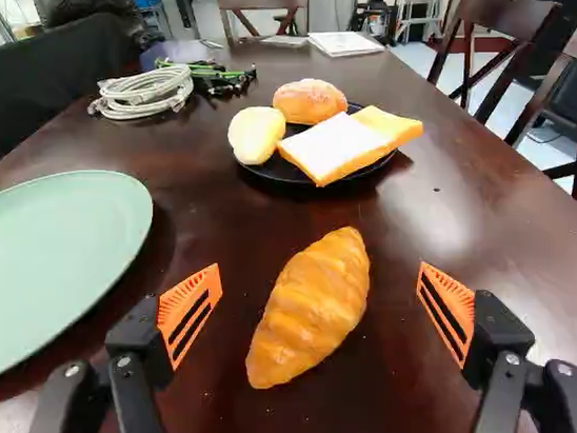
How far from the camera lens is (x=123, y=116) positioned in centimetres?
49.5

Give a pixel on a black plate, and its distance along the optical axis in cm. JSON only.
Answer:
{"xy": [287, 170], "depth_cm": 32.9}

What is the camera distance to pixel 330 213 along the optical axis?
0.281 metres

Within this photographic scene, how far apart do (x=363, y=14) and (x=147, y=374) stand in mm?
4659

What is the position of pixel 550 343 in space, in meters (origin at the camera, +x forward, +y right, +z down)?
(0.162, 0.195, 0.096)

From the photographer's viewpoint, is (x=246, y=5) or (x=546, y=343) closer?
(x=546, y=343)

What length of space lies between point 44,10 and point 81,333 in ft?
10.165

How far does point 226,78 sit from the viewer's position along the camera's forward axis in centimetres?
59.2

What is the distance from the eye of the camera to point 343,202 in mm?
291

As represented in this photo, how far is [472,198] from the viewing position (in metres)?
0.274

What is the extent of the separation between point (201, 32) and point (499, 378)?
14.591 ft

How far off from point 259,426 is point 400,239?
0.191m

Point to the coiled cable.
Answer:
[143, 94]

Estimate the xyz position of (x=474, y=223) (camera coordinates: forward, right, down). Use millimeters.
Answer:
(249, 200, 8)

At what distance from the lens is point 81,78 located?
0.665 meters

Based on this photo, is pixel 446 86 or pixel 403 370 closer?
pixel 403 370

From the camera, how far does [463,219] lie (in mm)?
255

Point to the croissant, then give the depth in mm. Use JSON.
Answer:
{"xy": [314, 304], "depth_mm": 165}

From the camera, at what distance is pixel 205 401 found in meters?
0.170

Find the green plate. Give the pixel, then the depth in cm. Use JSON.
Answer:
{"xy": [51, 252], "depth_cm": 27.2}

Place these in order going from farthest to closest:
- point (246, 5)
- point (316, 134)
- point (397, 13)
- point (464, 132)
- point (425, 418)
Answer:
point (397, 13), point (246, 5), point (464, 132), point (316, 134), point (425, 418)
